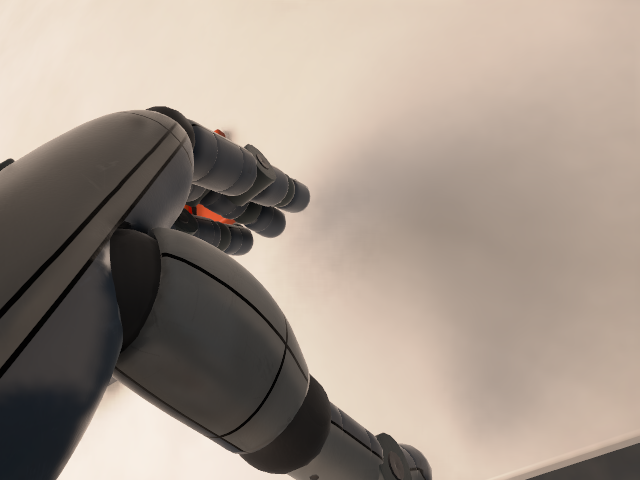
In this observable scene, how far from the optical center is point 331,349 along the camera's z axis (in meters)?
0.216

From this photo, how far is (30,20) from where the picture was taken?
2.162 feet

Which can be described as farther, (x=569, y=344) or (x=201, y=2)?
(x=201, y=2)

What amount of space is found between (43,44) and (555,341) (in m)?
0.657

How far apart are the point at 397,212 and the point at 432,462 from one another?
10.5cm

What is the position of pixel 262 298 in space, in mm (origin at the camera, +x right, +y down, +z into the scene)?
(-11, 11, 92)

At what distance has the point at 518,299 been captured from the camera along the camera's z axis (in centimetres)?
18.0

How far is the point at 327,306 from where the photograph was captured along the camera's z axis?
0.226m

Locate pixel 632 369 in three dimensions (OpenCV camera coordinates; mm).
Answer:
(99, 41, 153)

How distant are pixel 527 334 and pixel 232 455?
0.468 feet

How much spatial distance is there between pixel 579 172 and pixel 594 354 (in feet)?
0.224

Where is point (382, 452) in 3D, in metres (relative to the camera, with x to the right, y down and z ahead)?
(0.015, 0.052, 0.119)

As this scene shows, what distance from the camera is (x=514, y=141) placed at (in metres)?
0.203

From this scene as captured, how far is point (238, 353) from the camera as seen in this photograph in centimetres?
8.5

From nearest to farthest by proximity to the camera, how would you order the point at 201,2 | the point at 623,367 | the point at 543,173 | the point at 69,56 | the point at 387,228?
the point at 623,367 < the point at 543,173 < the point at 387,228 < the point at 201,2 < the point at 69,56

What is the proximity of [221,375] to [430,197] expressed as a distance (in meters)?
0.154

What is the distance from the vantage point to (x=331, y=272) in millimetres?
231

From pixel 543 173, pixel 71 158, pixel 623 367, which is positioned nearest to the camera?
pixel 71 158

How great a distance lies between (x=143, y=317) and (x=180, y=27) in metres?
0.391

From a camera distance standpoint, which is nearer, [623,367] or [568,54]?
[623,367]

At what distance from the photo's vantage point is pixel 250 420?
0.090 meters

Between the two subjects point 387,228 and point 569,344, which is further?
point 387,228

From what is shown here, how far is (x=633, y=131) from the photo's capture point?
0.178 meters
